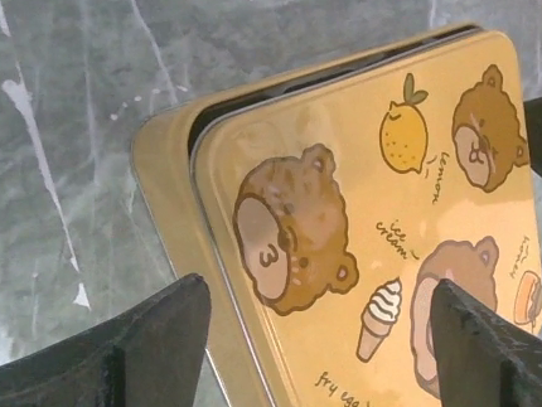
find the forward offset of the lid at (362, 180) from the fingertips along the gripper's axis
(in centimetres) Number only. 7.5
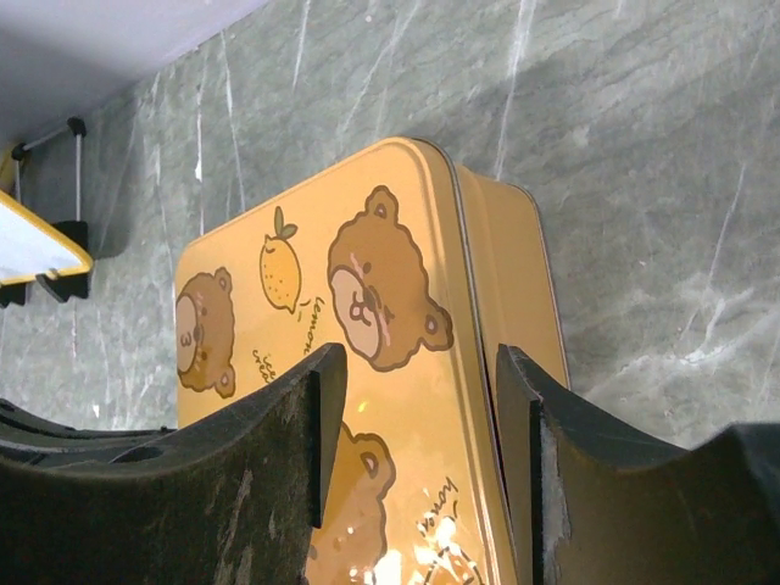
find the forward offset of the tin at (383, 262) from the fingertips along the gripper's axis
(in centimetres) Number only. 4.2
